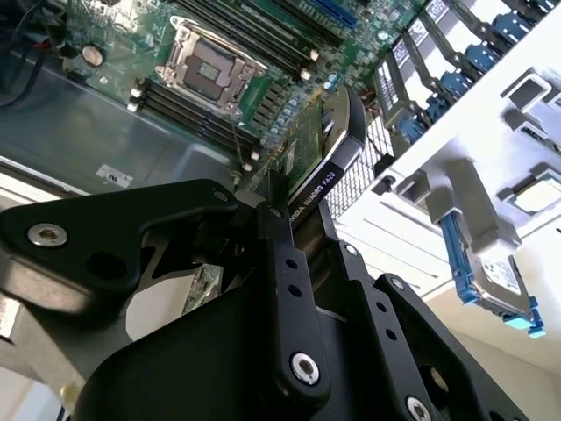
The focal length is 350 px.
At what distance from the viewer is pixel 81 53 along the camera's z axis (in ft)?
1.19

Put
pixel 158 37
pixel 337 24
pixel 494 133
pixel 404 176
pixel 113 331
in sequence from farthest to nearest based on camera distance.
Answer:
pixel 494 133 → pixel 158 37 → pixel 337 24 → pixel 404 176 → pixel 113 331

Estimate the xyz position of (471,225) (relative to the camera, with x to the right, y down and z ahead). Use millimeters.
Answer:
(202, 17, 364)

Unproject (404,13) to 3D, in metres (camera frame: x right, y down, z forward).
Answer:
(0.112, -0.176, 0.309)

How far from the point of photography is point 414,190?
42.7 centimetres

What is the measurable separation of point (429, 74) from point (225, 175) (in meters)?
0.25

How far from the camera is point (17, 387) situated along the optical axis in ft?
3.32

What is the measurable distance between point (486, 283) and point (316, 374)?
0.39 metres

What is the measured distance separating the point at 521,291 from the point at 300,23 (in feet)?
1.28

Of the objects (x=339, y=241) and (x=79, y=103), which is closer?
(x=339, y=241)

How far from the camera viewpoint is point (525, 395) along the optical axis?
2.28 m

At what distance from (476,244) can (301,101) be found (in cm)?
23.1

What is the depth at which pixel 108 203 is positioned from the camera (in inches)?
3.18

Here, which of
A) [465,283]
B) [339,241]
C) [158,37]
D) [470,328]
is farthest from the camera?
[470,328]

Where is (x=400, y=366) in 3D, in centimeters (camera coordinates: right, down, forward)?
(2.5, 3.3, 7.2)

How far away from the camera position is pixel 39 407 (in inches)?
39.89

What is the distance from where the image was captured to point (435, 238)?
532 millimetres

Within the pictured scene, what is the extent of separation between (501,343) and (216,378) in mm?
2909

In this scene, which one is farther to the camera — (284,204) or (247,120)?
(247,120)

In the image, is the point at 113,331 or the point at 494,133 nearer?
the point at 113,331

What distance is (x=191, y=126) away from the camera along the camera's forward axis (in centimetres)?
41.0

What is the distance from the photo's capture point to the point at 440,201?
1.474 feet

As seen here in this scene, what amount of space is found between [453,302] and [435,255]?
1.81 m
